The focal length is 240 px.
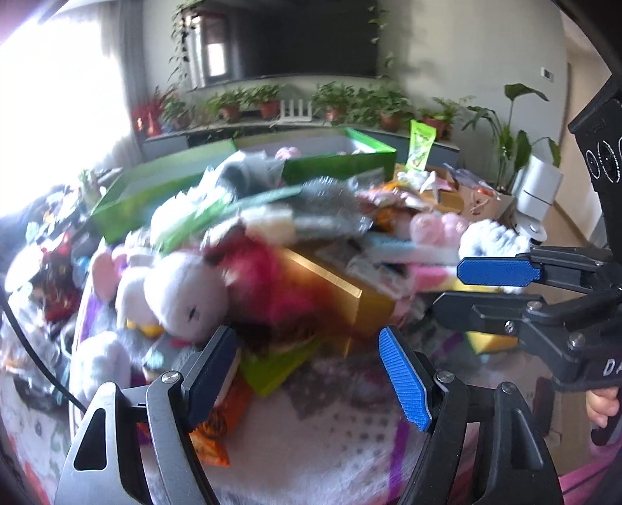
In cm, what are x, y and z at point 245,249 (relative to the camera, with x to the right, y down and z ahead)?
(-4.0, -1.0, 14.5)

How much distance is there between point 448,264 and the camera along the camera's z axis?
0.213 meters

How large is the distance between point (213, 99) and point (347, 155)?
1637 mm

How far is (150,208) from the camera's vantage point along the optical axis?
0.302 meters

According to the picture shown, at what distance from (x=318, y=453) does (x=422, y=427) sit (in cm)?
11.4

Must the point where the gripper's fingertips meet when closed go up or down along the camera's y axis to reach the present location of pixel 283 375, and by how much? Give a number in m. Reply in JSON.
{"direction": "down", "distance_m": 0.049}

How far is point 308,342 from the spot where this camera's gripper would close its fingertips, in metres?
0.062

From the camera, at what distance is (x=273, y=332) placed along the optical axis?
17.0 centimetres

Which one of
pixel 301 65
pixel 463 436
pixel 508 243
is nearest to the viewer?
pixel 463 436

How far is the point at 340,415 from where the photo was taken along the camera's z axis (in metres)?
0.156

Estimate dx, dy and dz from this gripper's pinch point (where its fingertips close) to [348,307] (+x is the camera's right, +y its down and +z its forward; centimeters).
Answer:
(2.4, -1.0, 1.1)

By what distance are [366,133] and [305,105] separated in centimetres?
54.6

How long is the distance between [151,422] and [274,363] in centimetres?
12.8

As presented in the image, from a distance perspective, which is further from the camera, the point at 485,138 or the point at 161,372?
the point at 485,138

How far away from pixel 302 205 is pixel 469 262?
0.147 metres

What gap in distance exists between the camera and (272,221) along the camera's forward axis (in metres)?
0.187

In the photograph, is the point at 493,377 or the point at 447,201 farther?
the point at 447,201

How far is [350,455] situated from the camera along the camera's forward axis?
0.131 metres

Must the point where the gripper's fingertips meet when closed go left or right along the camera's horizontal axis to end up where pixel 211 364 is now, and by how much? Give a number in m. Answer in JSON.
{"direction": "left", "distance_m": 0.038}

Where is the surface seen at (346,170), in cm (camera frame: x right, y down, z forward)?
(6.2, -16.1, 38.1)

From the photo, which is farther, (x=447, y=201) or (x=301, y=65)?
(x=301, y=65)

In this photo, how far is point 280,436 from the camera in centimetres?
14.3

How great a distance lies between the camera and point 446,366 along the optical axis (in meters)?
0.176

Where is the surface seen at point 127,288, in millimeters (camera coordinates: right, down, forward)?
(-153, 19, 158)

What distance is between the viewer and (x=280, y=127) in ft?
4.770

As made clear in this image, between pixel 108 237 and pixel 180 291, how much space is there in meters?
0.318

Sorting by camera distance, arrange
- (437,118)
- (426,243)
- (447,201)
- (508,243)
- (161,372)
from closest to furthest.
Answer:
1. (161,372)
2. (508,243)
3. (426,243)
4. (447,201)
5. (437,118)
